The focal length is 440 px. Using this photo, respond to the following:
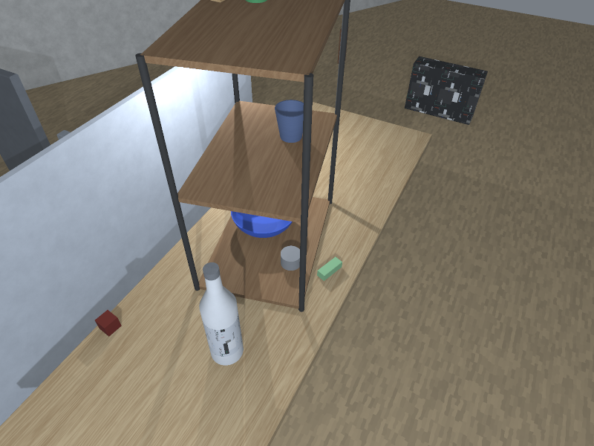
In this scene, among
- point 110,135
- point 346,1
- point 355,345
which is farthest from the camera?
point 355,345

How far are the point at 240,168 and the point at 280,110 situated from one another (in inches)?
7.21

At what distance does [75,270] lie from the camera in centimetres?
137.1

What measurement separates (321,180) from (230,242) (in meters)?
0.403

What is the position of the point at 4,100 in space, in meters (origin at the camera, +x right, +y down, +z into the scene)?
(-1.280, -0.535, 1.933)

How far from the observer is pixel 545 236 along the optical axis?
2.209 m

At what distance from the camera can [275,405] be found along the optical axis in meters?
0.943

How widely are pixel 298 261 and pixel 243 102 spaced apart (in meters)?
0.456

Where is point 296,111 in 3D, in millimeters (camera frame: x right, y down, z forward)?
(-1, -273, 1077)

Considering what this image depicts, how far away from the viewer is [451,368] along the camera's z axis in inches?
67.17

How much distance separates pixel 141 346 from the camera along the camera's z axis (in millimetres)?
1037

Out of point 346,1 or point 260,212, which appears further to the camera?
point 346,1

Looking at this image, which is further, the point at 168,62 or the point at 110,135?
the point at 110,135

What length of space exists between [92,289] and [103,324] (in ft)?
1.609

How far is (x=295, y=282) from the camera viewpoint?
3.801 ft

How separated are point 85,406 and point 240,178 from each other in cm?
58.7

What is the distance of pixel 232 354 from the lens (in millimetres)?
982

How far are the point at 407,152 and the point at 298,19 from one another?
34.29 inches

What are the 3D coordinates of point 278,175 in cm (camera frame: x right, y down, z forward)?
(-4.1, -10.5, 98.5)

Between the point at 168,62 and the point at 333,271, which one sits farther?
the point at 333,271

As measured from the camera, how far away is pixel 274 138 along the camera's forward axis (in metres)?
1.088

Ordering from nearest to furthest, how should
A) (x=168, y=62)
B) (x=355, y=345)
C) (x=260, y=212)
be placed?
(x=168, y=62) → (x=260, y=212) → (x=355, y=345)

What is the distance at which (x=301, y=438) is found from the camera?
1.517m
